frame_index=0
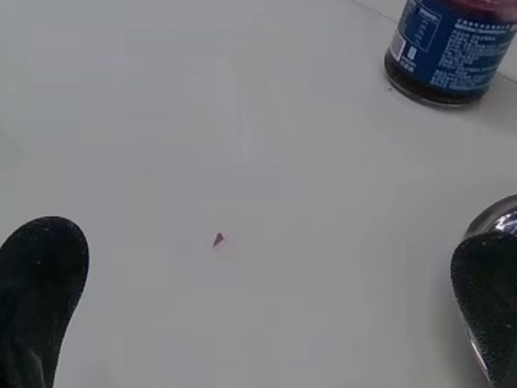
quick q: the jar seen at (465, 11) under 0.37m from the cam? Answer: Yes.
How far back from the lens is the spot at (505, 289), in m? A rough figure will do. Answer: 0.09
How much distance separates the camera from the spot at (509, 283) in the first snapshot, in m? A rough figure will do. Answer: 0.09
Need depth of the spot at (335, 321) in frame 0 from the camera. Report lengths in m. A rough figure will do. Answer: 0.20
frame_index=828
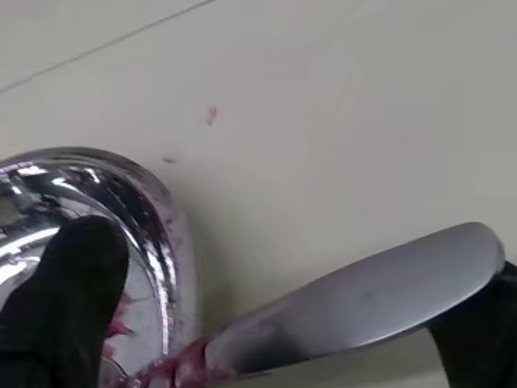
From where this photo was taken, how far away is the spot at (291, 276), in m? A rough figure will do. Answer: 0.14
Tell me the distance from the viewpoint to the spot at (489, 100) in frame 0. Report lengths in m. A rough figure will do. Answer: 0.32
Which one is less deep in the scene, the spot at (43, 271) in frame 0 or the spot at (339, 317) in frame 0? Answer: spot at (43, 271) in frame 0
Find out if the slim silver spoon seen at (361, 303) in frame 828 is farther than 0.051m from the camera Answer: Yes.
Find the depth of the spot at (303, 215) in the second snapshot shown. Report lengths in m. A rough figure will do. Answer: 0.15
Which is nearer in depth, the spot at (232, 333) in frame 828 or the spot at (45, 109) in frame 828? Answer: spot at (232, 333) in frame 828
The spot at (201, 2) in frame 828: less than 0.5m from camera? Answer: Yes.
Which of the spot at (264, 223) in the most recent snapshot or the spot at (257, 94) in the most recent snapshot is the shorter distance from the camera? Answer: spot at (264, 223) in the most recent snapshot
